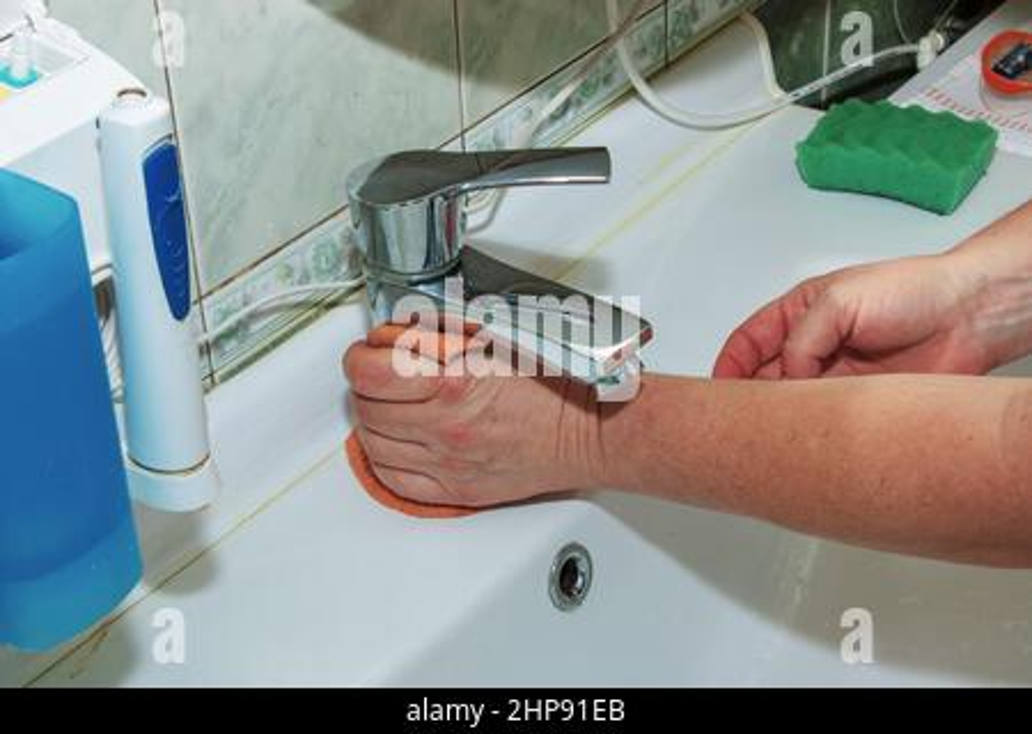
I'd like to know which is nearer the camera: the green sponge or the chrome faucet.
Options: the chrome faucet | the green sponge
-> the chrome faucet
Camera distance of the orange cleaning cloth?
Options: 37 cm | 67 cm | 120 cm
-> 120 cm
When you look at this photo, can you tell me which of the two, the faucet lever handle located at x=436, y=200 or point x=1007, y=138, is positioned farther away from the camera that took it?
Options: the faucet lever handle located at x=436, y=200 | point x=1007, y=138
-> point x=1007, y=138
